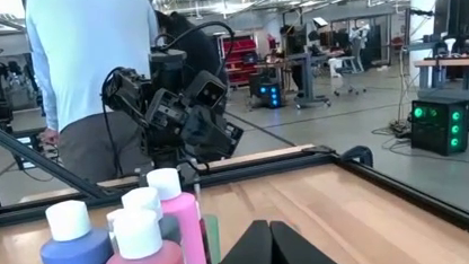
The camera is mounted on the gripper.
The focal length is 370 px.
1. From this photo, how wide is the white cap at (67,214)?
2.8 cm
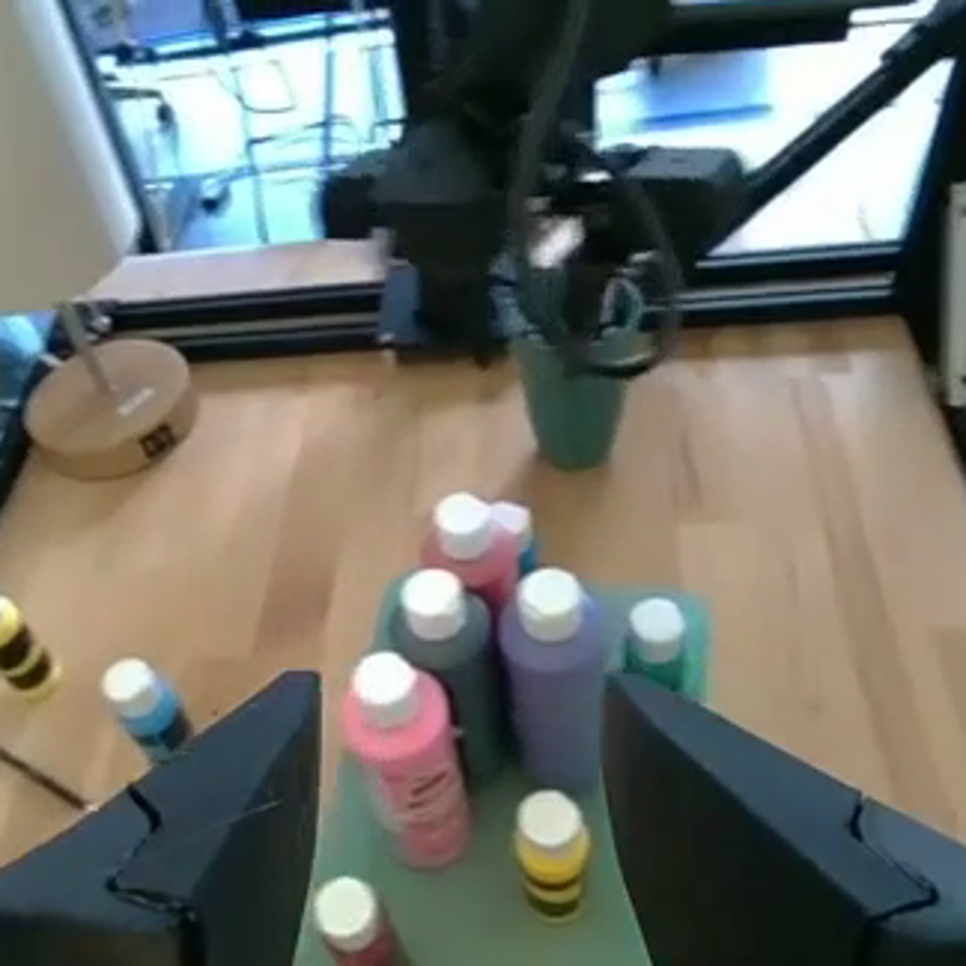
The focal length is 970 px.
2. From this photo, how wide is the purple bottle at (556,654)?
4.5 cm
